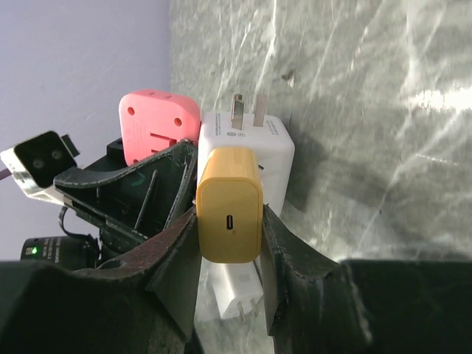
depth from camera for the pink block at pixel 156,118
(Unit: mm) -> 191
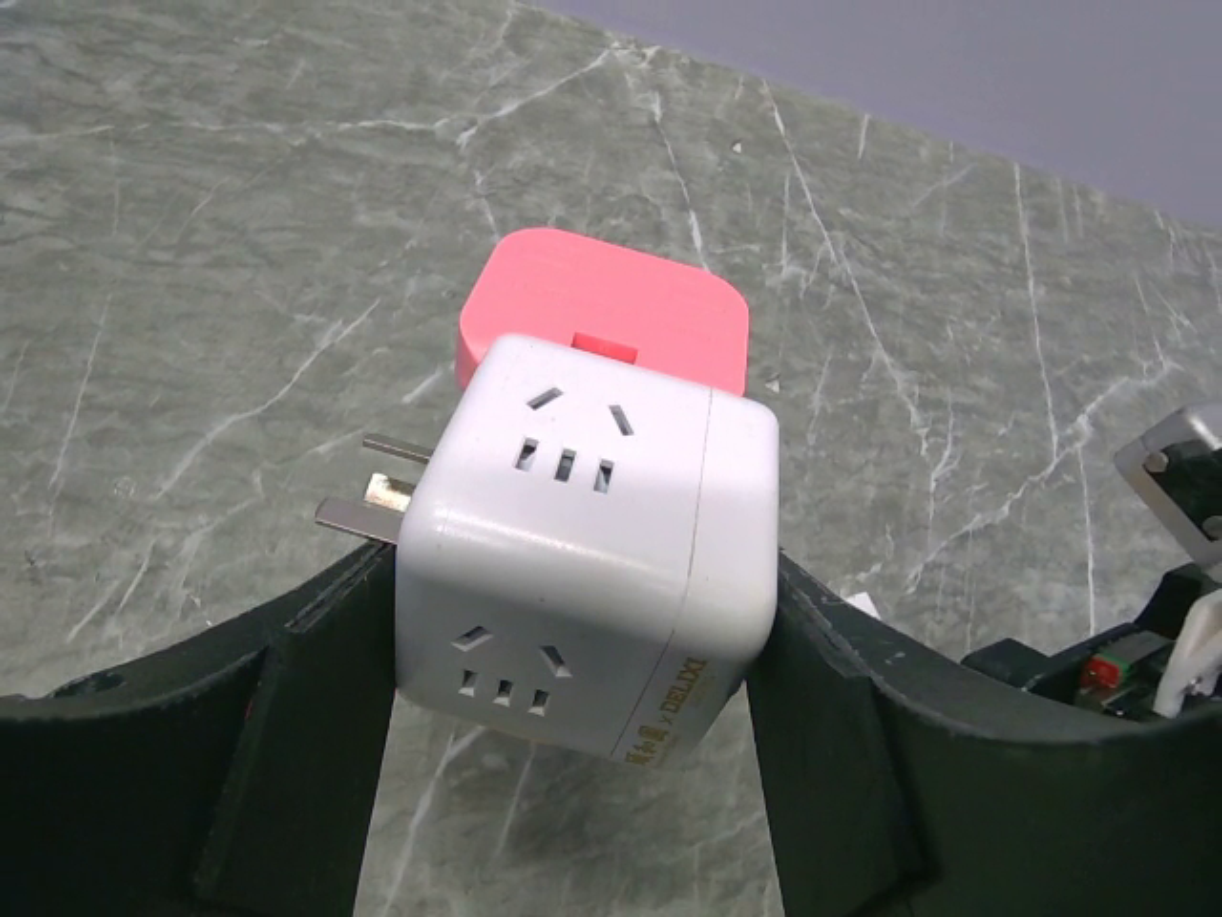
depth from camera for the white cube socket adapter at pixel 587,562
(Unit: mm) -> 107
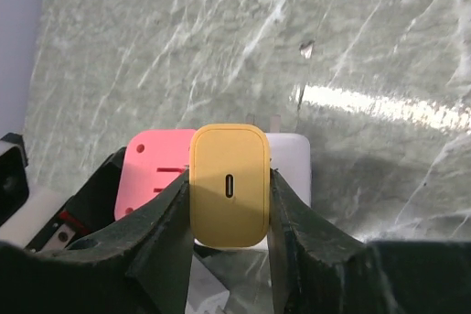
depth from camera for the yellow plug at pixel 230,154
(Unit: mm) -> 124
